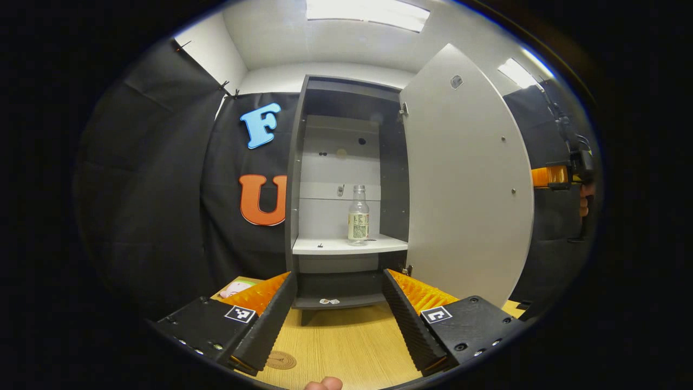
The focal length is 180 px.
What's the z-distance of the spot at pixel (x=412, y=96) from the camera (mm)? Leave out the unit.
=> 467
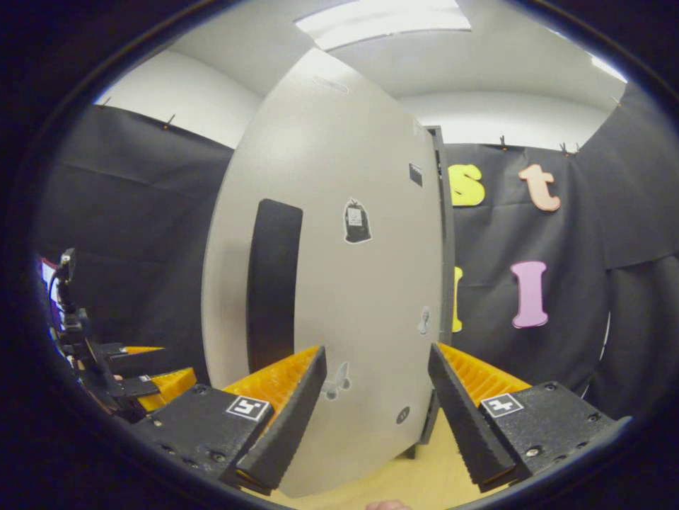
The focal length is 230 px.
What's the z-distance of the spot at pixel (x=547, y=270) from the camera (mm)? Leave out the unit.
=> 516
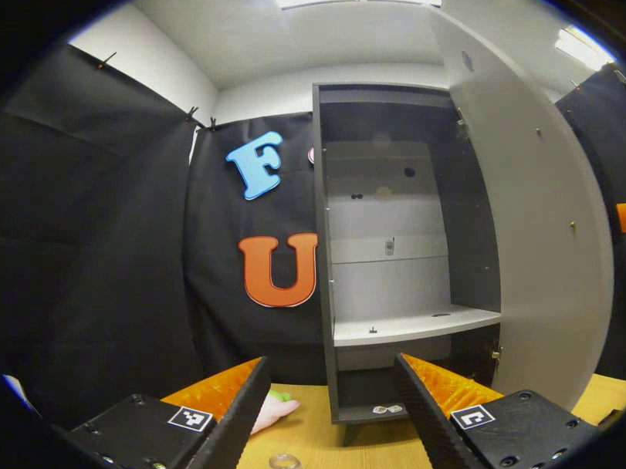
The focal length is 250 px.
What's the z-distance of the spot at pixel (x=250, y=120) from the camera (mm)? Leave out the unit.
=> 1114
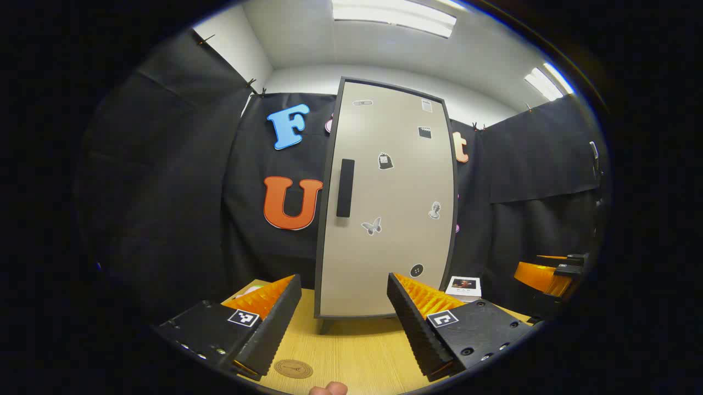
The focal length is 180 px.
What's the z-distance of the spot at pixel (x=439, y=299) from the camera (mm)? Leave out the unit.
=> 89
